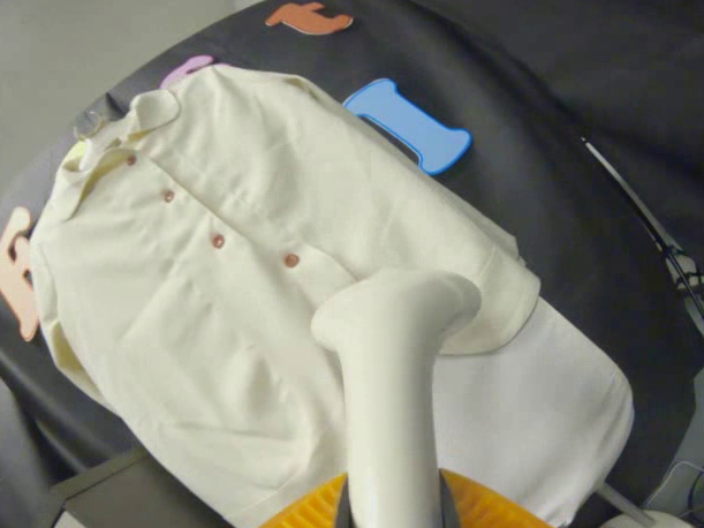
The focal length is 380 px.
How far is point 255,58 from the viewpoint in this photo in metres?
0.847

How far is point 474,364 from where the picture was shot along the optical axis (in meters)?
0.285

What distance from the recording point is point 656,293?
0.672 meters

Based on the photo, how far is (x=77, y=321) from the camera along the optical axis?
34.1 centimetres

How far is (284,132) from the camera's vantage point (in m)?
0.387

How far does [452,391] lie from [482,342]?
0.170 feet

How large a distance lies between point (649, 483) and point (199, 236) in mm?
1096

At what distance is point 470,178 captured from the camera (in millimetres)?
720

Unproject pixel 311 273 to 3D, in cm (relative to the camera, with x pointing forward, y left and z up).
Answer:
(32.6, 3.5, -0.9)

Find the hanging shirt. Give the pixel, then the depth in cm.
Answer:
(228,278), 33.3 cm

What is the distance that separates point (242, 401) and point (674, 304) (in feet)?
3.140

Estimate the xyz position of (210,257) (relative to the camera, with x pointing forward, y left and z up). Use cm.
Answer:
(34.3, 13.5, 1.0)

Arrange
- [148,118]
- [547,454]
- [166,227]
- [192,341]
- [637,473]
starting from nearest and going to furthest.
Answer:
[547,454] < [192,341] < [166,227] < [148,118] < [637,473]

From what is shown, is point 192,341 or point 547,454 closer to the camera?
point 547,454

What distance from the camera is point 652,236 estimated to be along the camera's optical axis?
28.74 inches

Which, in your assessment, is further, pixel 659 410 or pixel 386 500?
pixel 659 410

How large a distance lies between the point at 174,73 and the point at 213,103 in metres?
0.675

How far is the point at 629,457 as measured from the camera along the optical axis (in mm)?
573

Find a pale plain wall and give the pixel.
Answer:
[32,105]
